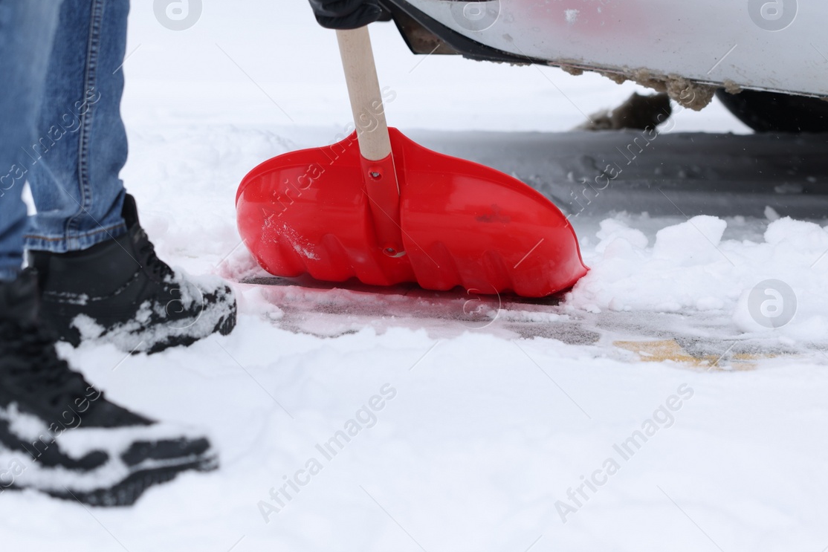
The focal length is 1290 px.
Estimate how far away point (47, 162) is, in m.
1.160
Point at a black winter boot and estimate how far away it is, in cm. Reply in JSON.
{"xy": [4, 409], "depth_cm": 96.3}
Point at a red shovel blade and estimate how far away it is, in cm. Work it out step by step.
Pixel: (434, 223)
Edge pixels: (237, 201), (577, 244)
Size in the image = √((577 − 237)² + (244 − 201)²) = 343 px
True size ≈ 36.9 cm
Depth = focal length × true size ÷ size in the image = 1290 × 36.9 ÷ 343 = 138.8 cm
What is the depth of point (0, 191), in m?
0.941
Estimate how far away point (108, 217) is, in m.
1.190
